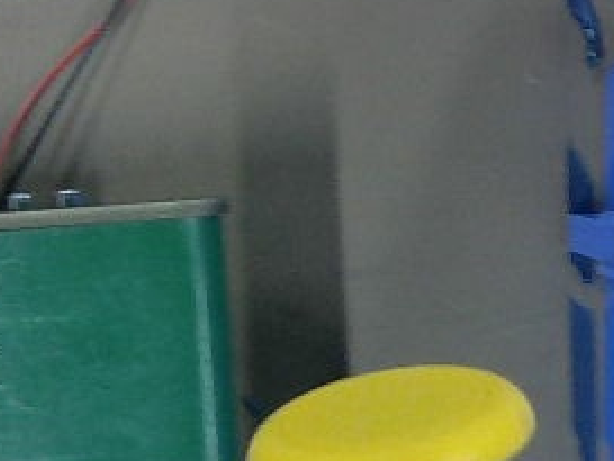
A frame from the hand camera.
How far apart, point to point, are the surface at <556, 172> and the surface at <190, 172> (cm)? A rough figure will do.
Best guess: 13 cm.
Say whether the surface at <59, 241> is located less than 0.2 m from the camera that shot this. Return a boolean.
false
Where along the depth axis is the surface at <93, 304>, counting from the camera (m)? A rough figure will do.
Close to 0.32 m.
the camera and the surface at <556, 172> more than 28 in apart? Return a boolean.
false
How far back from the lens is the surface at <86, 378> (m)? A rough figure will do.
0.32 m, roughly.
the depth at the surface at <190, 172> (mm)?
I'd estimate 382 mm.
